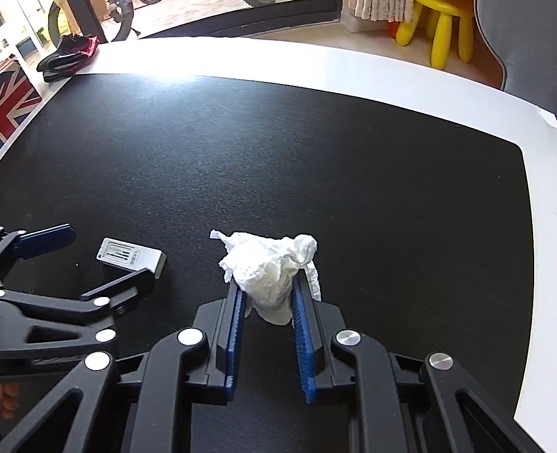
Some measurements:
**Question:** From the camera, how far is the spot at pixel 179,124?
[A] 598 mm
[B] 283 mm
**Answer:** B

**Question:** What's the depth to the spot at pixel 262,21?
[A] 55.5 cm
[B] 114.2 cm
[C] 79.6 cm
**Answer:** B

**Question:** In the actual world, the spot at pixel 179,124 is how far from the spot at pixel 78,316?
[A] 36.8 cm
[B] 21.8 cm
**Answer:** B

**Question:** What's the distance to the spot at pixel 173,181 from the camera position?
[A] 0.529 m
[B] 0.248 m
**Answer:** B

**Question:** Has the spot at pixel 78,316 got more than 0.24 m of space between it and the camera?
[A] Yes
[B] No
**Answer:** B

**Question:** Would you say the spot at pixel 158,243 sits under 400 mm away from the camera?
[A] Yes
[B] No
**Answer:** A

